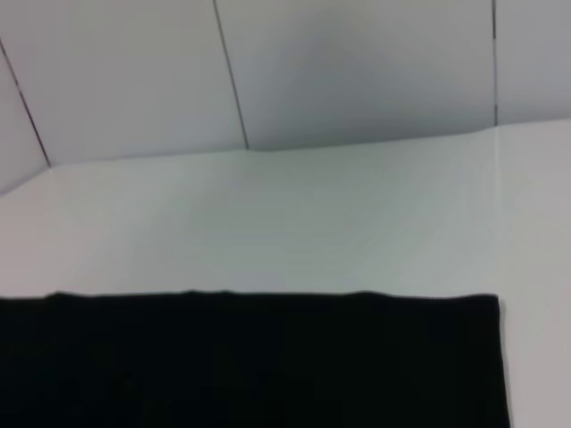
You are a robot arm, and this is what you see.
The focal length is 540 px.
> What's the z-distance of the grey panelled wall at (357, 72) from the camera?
80.0 centimeters
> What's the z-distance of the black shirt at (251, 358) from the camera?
41.4 centimeters
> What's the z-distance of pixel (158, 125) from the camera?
92.4 centimeters
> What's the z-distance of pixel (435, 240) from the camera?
53.4 centimeters
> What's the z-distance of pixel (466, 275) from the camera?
47.0 centimeters
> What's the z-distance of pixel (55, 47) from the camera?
89.3 centimeters
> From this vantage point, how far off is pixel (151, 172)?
89.4 centimeters
